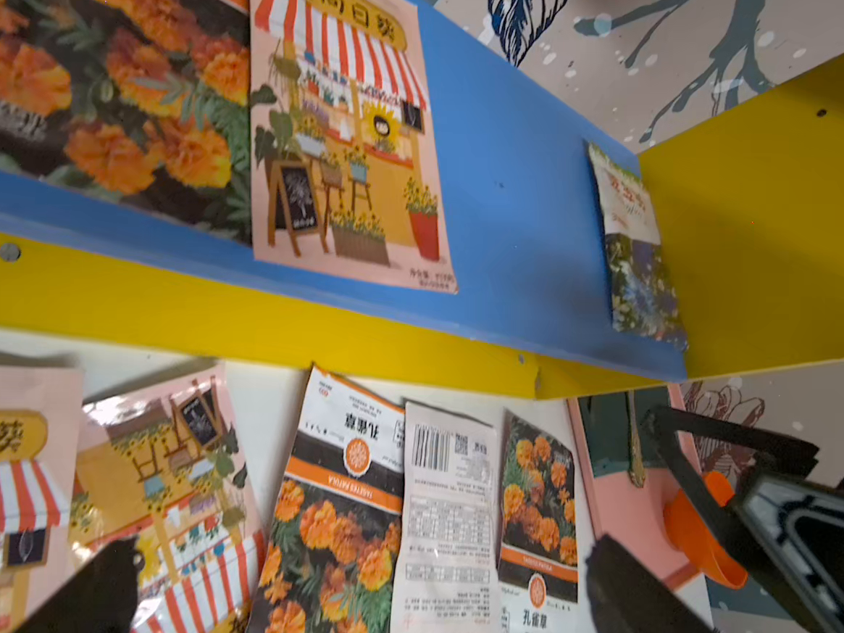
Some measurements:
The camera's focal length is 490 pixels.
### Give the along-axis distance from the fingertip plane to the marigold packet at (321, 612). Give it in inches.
4.8in.

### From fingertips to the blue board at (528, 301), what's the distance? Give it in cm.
21.6cm.

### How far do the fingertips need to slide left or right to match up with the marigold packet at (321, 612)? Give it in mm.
Left by 26mm.

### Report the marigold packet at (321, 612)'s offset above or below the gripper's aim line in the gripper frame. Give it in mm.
Down by 222mm.

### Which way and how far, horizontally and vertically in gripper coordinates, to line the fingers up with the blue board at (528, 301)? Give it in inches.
Right by 3.8in, down by 2.0in.

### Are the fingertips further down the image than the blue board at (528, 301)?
Yes.

